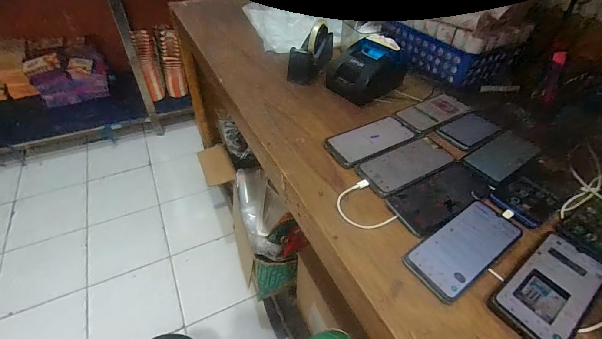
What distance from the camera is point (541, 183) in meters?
0.50

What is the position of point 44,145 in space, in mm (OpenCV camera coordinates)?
(-1330, -123, 1583)

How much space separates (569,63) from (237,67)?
79.1 centimetres

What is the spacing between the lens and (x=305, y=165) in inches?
20.87

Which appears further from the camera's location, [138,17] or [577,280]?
[138,17]

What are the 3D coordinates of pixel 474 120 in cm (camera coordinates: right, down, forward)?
(35.7, -10.1, 62.7)

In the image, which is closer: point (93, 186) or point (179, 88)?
point (93, 186)

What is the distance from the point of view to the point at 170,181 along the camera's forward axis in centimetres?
161.4

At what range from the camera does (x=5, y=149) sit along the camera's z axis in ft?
5.09

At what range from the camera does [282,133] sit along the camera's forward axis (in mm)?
593

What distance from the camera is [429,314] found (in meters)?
0.35

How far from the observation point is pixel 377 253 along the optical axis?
0.41 m

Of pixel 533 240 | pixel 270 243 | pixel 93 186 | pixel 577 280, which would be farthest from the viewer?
pixel 93 186

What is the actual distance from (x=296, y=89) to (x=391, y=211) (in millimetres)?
391

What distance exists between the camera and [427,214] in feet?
1.47

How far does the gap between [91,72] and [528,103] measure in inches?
82.65

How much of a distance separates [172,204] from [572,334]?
4.540ft

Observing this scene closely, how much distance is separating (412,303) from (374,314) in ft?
0.16

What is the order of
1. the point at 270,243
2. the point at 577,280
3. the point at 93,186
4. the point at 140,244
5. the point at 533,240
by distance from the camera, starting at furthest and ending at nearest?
the point at 93,186 → the point at 140,244 → the point at 270,243 → the point at 533,240 → the point at 577,280

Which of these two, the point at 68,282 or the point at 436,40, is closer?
the point at 436,40

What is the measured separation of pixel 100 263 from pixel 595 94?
1.62m

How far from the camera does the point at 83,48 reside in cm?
171.5

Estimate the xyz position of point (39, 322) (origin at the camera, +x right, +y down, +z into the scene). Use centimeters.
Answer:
(-89.4, 52.4, 104.3)
